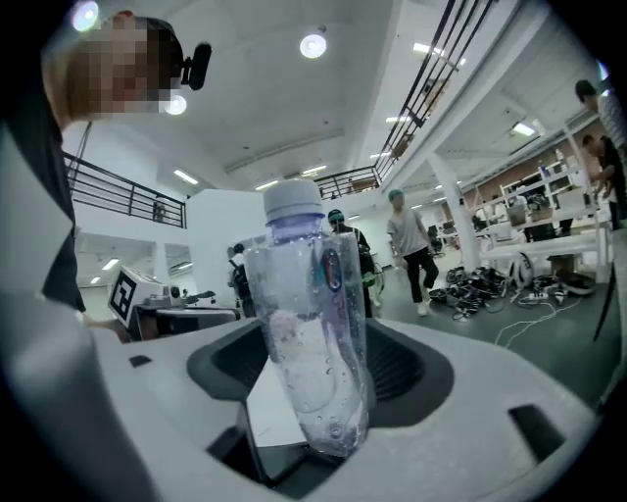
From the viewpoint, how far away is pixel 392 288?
304.8 centimetres

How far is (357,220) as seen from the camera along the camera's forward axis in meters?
5.423

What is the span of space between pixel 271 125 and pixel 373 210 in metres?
4.851

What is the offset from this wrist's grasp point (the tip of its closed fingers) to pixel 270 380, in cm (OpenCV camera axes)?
(-14.5, 41.1, 28.4)

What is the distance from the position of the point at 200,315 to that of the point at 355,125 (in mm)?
6394

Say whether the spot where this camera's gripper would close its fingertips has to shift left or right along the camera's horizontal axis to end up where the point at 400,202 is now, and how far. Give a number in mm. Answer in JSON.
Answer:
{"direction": "right", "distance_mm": 1123}

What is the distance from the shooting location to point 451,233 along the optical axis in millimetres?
4655

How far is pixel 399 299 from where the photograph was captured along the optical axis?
7.736 ft

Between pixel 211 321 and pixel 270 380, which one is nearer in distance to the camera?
pixel 211 321

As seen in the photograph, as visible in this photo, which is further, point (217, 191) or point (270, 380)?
point (217, 191)

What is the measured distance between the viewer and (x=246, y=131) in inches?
161.53

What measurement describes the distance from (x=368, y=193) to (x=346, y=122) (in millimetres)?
3034

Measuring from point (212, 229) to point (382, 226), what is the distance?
552.4cm

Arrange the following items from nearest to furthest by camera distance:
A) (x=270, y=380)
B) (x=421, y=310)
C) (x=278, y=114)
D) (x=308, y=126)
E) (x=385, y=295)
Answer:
(x=270, y=380)
(x=421, y=310)
(x=385, y=295)
(x=278, y=114)
(x=308, y=126)

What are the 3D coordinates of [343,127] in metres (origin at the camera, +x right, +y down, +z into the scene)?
(1.108, -4.645, 4.883)

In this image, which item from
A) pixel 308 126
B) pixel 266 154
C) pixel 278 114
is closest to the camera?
pixel 278 114

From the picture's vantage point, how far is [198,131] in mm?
3259

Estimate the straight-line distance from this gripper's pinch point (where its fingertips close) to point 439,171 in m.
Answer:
3.232

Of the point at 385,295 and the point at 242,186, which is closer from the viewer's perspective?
the point at 385,295

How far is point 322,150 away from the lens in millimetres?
6046

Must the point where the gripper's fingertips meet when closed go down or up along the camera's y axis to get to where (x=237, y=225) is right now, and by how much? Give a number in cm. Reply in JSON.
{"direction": "up", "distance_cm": 48.1}

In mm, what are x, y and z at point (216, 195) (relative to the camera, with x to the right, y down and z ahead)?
(-2418, -1220, 3111)

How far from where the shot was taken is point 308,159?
645.8cm

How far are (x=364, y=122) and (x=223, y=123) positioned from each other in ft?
14.819

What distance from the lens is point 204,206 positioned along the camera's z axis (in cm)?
309.7

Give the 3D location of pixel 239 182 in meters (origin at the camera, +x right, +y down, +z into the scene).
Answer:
(-3.809, -3.160, 6.645)

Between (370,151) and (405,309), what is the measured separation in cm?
726.3
